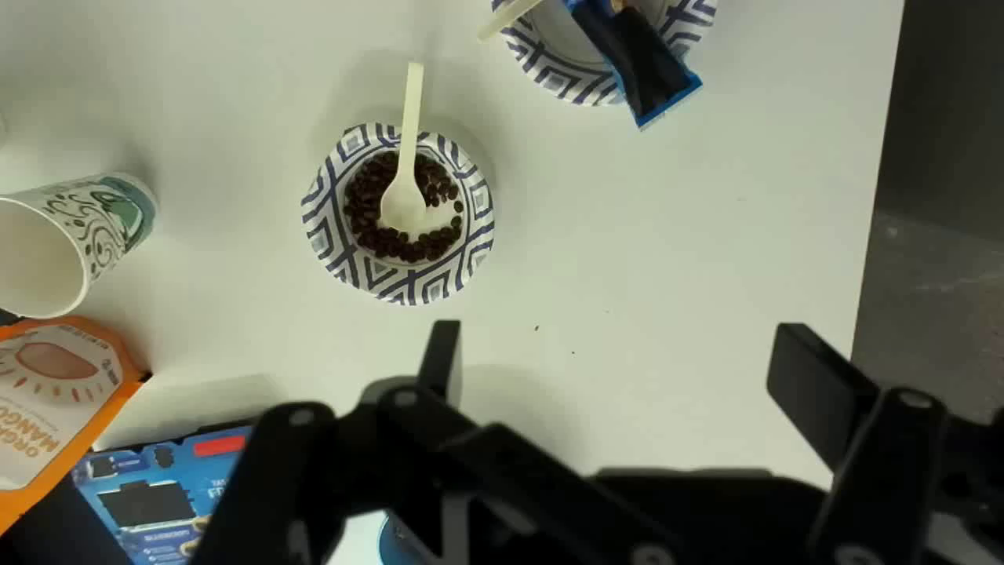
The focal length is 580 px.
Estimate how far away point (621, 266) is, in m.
0.50
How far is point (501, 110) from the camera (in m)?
0.44
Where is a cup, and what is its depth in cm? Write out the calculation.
Position in the image: (74, 224)
Endpoints: (63, 183), (86, 294)
Apparent span = √((86 − 63)² + (294 − 183)²) = 113 px
Actual span ≈ 8.1 cm
Distance = focal length × actual span / apparent span = 580 × 8.1 / 113 = 41.6 cm
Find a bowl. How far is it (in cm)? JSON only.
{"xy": [402, 283], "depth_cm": 48.7}
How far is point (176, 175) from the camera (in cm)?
47.1
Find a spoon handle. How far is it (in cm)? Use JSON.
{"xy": [416, 71], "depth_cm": 38.5}
